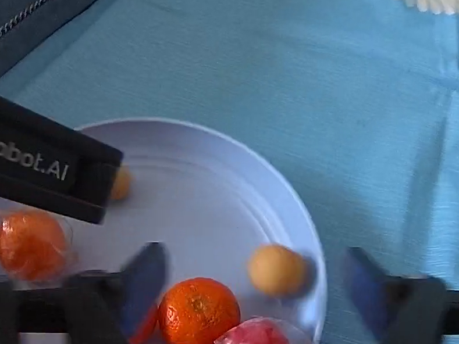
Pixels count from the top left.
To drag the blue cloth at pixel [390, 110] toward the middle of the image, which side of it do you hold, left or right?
left
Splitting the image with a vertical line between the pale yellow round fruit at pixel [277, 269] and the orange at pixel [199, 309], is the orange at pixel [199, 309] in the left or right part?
left
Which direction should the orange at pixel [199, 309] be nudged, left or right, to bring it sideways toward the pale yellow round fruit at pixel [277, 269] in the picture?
right
